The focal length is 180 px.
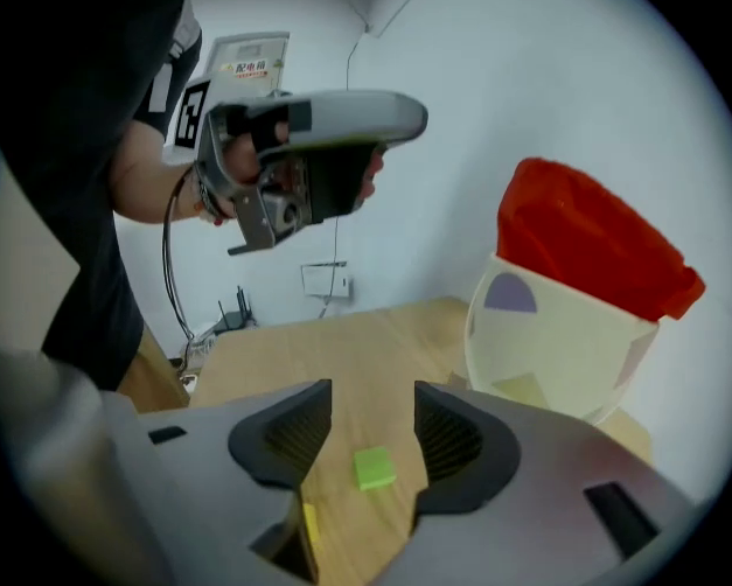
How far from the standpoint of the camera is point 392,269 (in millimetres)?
756

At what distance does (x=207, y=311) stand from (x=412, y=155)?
4.647 ft

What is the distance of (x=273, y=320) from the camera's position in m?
1.08

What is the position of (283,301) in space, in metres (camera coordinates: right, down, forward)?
(-0.527, 0.056, 1.066)

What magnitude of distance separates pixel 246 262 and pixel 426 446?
1.16 metres

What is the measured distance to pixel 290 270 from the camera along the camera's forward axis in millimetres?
1021

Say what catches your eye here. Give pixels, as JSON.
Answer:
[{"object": "container", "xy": [567, 333]}, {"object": "yellow block", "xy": [309, 527]}]

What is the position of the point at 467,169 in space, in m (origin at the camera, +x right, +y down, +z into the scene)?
(0.266, -0.325, 0.371)

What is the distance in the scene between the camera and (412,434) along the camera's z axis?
0.538 feet

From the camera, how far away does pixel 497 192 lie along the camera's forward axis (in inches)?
12.45

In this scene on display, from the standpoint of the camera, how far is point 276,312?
1.07 m

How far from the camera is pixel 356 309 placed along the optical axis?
1.19 m

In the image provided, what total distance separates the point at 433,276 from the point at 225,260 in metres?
1.12

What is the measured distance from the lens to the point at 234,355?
0.26 m

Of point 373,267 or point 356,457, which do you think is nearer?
point 356,457

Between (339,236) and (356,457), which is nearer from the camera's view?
(356,457)

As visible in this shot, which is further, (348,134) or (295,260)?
(295,260)

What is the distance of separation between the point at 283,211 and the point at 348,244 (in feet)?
3.20
